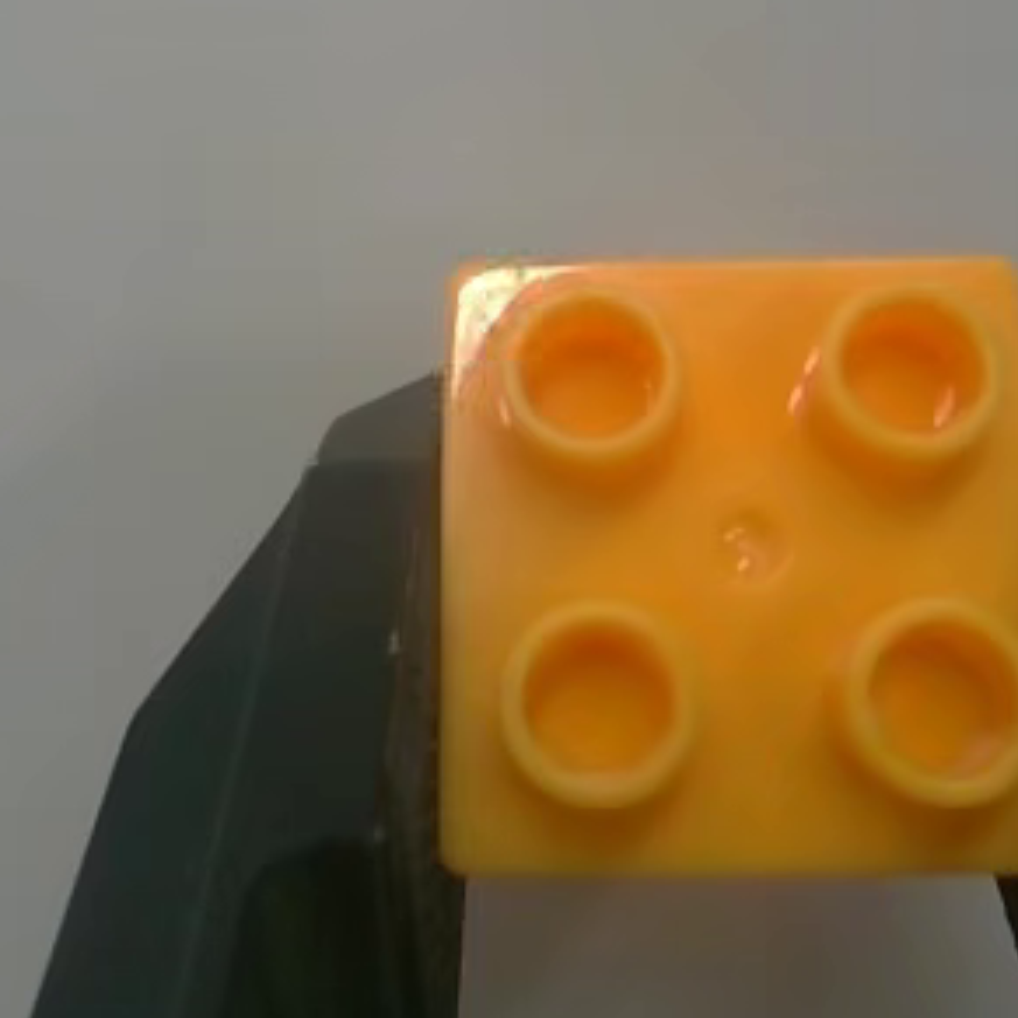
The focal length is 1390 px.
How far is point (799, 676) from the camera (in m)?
0.072
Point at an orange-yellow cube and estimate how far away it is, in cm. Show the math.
Location: (757, 603)
Edges: (766, 264), (766, 872)
Apparent size = 872 - 264 = 608 px
Physical size ≈ 3.2 cm
Distance from the camera = focal length · physical size / apparent size = 1390 · 3.2 / 608 = 7.3 cm
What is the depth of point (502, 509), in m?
0.075
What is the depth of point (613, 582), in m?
0.073
